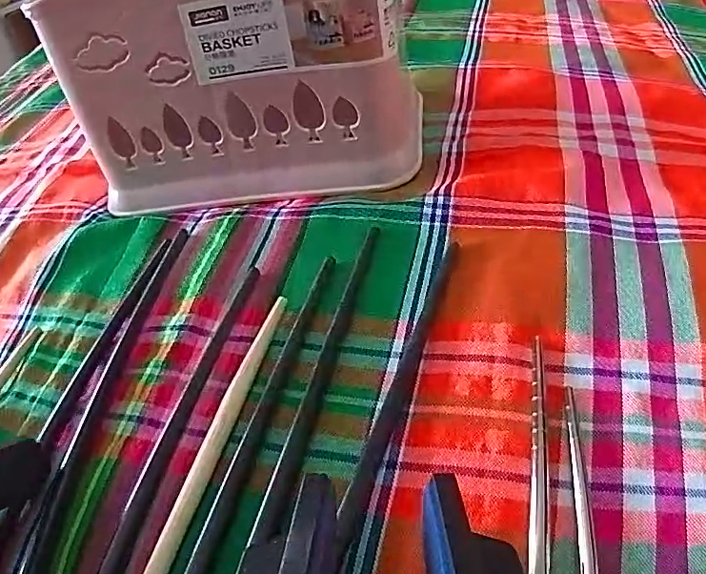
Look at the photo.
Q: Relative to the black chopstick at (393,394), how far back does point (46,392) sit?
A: 2.5 cm
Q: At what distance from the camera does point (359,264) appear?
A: 20.0 cm
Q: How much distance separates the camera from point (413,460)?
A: 14.7 cm
